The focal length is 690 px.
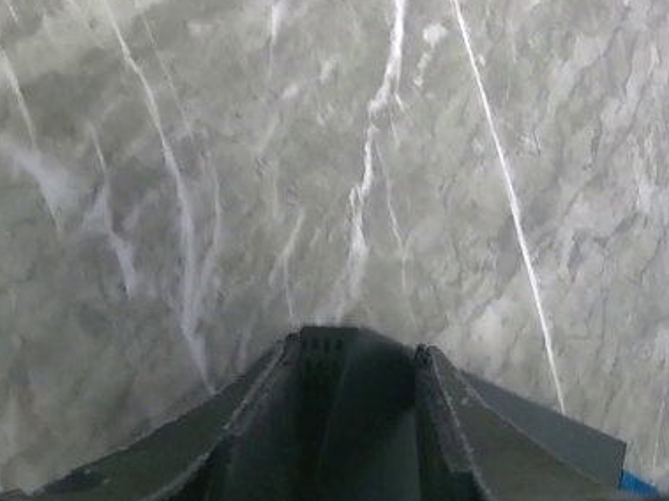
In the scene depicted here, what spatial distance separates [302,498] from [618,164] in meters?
0.17

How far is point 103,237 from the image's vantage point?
0.466 ft

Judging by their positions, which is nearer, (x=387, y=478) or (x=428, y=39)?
(x=387, y=478)

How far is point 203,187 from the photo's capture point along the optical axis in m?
0.15

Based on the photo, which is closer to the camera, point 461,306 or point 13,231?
point 13,231

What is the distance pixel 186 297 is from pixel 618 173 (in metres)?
0.16

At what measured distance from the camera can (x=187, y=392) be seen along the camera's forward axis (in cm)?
14.9

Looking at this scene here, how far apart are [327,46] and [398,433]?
0.10 metres

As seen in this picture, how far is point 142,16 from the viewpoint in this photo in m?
0.15

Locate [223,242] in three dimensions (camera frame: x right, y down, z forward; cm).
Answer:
(-2.4, -0.2, 15.6)

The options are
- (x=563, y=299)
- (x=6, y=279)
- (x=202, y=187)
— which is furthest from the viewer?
(x=563, y=299)

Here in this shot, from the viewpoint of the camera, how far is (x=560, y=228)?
21.8cm

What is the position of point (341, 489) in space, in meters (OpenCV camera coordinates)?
(0.002, 0.050, 0.142)

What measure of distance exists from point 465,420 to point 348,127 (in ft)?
0.32

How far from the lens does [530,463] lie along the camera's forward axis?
81 millimetres

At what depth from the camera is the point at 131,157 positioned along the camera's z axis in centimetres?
14.6

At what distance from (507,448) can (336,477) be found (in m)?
0.06

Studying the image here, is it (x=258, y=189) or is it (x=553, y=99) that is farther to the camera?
(x=553, y=99)

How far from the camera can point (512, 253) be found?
20.5 cm

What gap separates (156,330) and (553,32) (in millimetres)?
159

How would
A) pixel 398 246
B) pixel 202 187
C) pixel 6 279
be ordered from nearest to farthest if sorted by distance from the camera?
pixel 6 279 < pixel 202 187 < pixel 398 246

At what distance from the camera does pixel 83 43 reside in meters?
0.14

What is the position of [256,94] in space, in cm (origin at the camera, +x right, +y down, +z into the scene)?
(-1.8, -3.6, 16.3)
